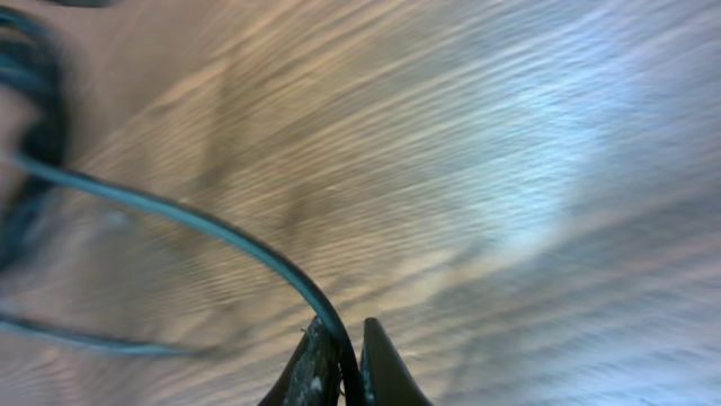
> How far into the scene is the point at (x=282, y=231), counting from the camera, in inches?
8.5
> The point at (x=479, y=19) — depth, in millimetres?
156
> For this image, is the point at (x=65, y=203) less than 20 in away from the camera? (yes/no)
Yes
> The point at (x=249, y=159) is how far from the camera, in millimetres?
228
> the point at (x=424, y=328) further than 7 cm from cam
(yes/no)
Yes
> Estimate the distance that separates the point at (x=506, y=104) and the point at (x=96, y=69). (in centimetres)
35.8
